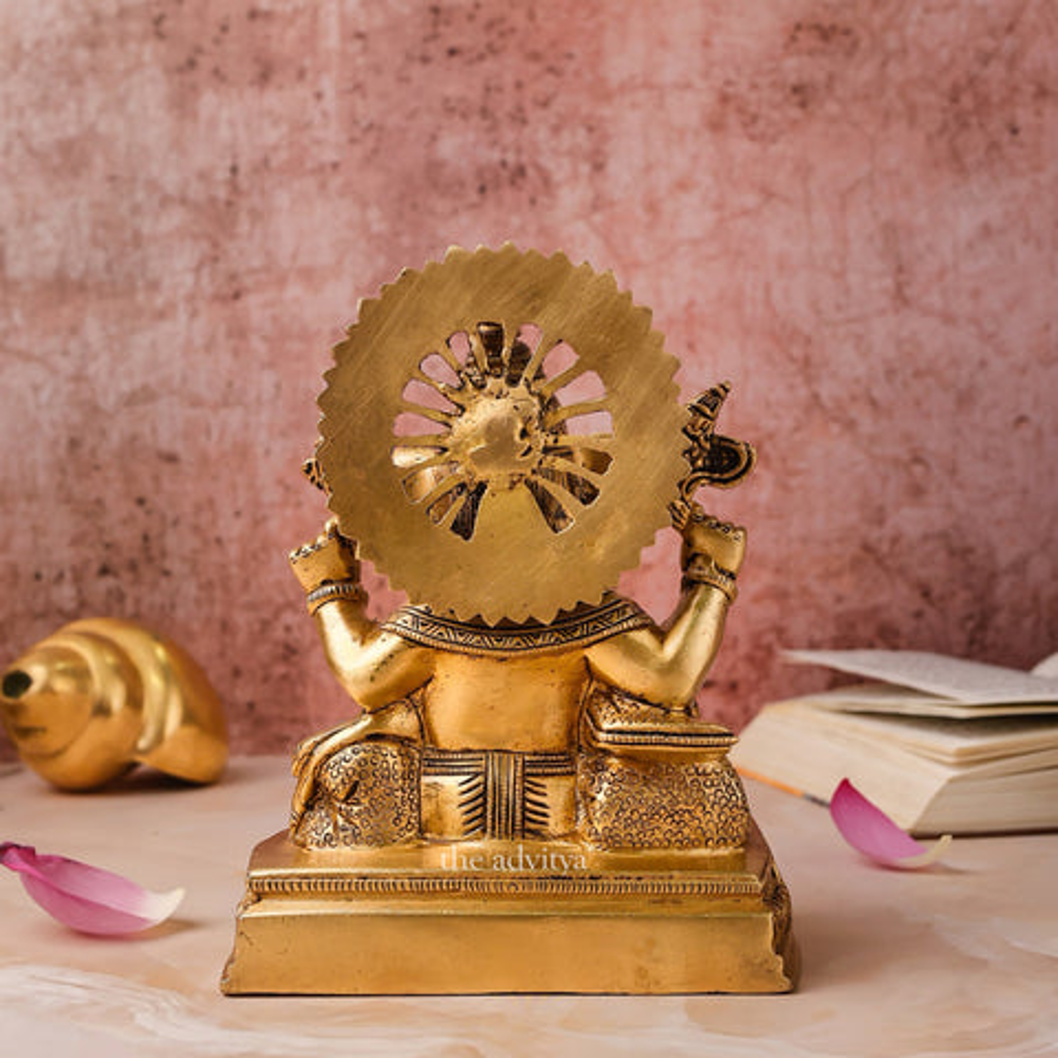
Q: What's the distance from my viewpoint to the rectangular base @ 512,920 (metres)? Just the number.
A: 0.655
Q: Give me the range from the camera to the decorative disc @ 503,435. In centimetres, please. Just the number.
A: 67.7
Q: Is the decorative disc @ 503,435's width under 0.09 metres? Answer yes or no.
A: No.
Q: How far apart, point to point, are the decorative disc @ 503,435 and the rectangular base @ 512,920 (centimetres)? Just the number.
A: 14.9
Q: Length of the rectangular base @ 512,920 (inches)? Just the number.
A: 6.5
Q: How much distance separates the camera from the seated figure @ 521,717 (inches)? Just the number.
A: 27.4
